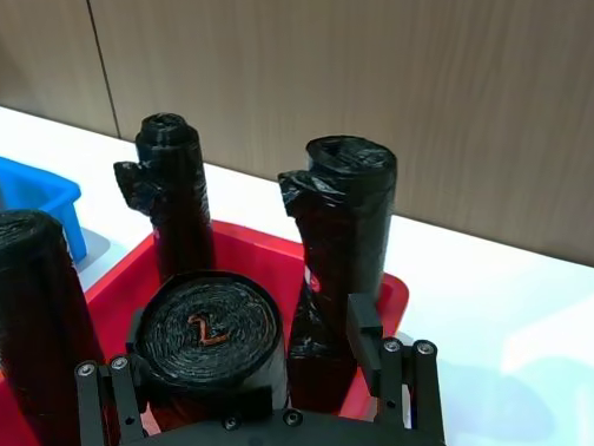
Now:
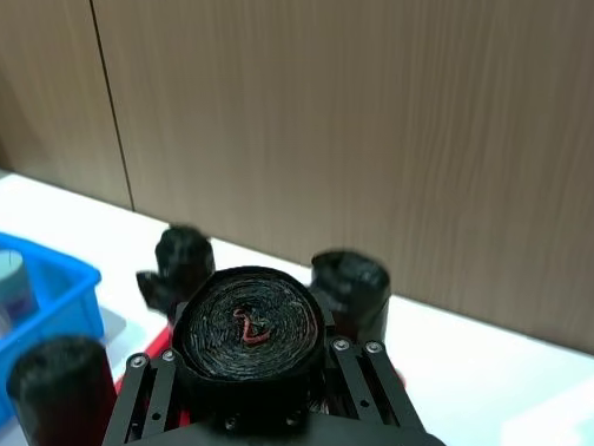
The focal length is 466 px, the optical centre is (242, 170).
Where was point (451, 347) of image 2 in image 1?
[456, 264]
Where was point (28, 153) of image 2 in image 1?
[8, 84]
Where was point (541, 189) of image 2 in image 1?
[564, 86]
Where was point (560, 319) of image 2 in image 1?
[573, 232]
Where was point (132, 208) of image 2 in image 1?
[118, 135]
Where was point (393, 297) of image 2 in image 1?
[393, 218]
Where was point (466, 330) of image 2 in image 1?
[471, 248]
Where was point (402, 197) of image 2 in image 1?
[408, 105]
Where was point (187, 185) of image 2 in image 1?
[175, 106]
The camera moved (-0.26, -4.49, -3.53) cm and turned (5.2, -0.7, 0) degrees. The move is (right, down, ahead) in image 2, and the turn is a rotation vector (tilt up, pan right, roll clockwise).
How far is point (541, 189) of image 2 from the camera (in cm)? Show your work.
Same point in image 1: (564, 86)
Lens distortion: small
With the camera's turn undone = (564, 86) rotated by (-5.2, 0.7, 0) degrees = (568, 129)
Disparity in y = 129 - 189 = -60 px
Pixels from centre = 129 - 170 = -41 px
Depth = (focal length * move down - pixels from centre * move ahead) / disparity = (466 * (-4.49) - (-41) * (-3.53)) / (-60) = (-2092.34 - 144.73) / (-60) = -2237.07 / (-60) = 37.3 cm
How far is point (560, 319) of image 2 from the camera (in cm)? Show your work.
Same point in image 1: (573, 232)
Lens distortion: small
With the camera's turn undone = (573, 232) rotated by (-5.2, 0.7, 0) degrees = (587, 276)
Disparity in y = 276 - 319 = -43 px
Pixels from centre = 276 - 170 = 106 px
Depth = (focal length * move down - pixels from centre * move ahead) / disparity = (466 * (-4.49) - 106 * (-3.53)) / (-43) = (-2092.34 - (-374.18)) / (-43) = -1718.16 / (-43) = 40.0 cm
